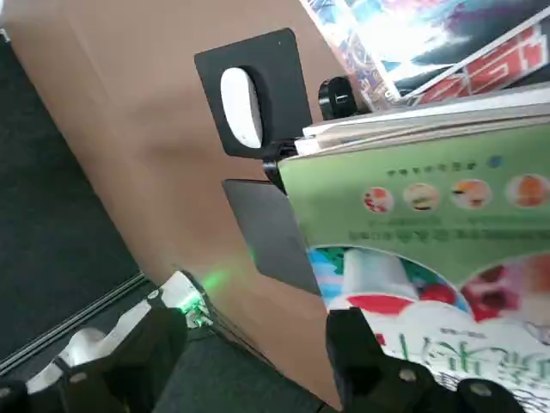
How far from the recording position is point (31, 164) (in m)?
1.35

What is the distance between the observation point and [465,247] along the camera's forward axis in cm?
15.6

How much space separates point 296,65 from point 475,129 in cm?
28.2

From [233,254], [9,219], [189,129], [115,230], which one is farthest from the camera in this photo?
[115,230]

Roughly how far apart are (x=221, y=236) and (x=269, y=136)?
0.35 m

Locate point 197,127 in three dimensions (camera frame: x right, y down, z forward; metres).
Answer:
(-0.144, -0.147, 0.593)

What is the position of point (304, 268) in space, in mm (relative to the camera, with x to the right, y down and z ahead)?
(46, 98, 563)

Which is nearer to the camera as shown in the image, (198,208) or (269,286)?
(269,286)

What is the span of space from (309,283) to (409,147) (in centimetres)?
46.1

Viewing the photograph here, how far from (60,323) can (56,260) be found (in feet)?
0.96

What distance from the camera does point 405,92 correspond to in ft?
0.86

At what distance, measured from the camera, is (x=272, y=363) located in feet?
3.11

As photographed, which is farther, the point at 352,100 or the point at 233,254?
the point at 233,254

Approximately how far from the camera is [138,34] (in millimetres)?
580

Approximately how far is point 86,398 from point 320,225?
0.13m

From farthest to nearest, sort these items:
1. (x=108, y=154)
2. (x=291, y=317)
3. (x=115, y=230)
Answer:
(x=115, y=230) → (x=108, y=154) → (x=291, y=317)

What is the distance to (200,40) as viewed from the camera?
1.535 ft

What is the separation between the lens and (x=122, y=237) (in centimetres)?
160.8

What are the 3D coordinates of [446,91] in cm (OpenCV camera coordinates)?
(13.2, -9.2, 25.7)

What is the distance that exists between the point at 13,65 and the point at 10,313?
995 millimetres

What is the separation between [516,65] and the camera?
0.23 m

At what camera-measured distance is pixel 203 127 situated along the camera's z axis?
57.8cm

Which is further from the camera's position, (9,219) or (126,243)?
(126,243)
